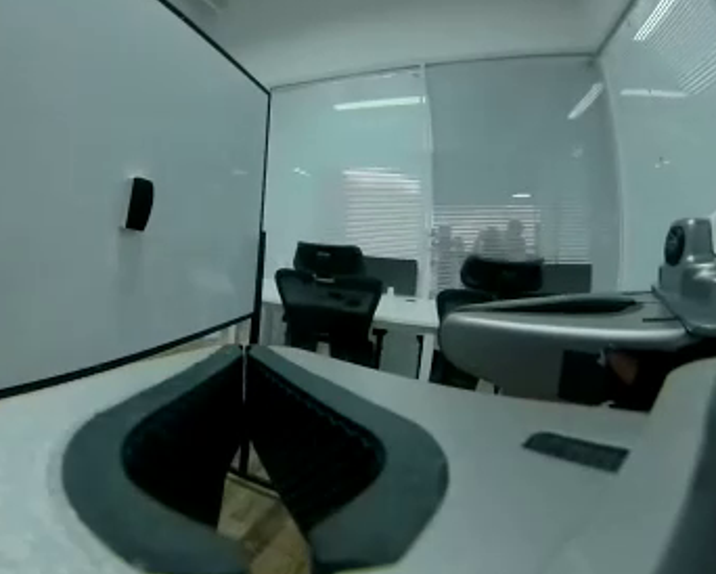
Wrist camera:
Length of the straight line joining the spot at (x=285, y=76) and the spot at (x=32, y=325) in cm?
roughly 238.1 centimetres

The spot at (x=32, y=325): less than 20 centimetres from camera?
no

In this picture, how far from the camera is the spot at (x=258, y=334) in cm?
roughly 119.6 centimetres

